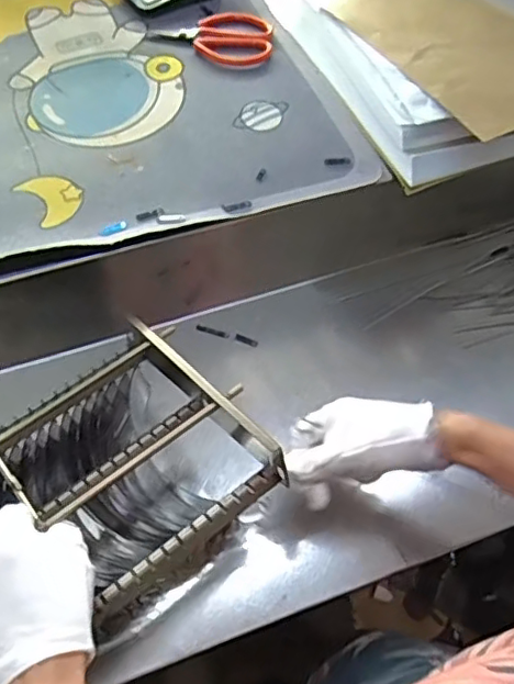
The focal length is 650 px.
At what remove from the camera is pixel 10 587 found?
1.162 ft

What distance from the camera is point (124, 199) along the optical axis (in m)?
0.562

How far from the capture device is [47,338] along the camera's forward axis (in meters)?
0.645

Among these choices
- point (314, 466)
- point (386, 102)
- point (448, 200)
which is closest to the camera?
point (314, 466)

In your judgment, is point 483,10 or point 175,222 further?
point 483,10

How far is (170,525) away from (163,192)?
0.297 m

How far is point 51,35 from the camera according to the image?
0.650 meters

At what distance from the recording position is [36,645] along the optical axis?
0.342 m

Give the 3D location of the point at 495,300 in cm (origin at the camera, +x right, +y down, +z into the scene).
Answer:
(26.0, -4.7, 73.7)

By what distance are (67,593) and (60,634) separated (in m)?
0.023

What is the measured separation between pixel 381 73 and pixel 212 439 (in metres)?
0.377

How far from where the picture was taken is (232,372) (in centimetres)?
66.0

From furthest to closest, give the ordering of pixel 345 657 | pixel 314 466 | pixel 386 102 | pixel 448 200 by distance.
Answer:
pixel 448 200, pixel 345 657, pixel 386 102, pixel 314 466

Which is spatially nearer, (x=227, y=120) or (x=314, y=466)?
(x=314, y=466)

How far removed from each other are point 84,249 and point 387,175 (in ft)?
0.962

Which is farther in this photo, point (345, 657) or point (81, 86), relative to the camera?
point (345, 657)

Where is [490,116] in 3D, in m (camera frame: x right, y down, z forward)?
(0.207, -0.202, 0.594)

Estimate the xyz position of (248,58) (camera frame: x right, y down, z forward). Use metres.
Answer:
(-0.009, -0.292, 0.660)

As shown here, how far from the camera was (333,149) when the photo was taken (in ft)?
2.020

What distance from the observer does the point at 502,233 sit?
776 mm

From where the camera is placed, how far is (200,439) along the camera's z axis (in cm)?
61.1

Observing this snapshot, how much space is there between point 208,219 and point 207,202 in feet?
0.080

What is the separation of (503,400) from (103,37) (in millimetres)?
564
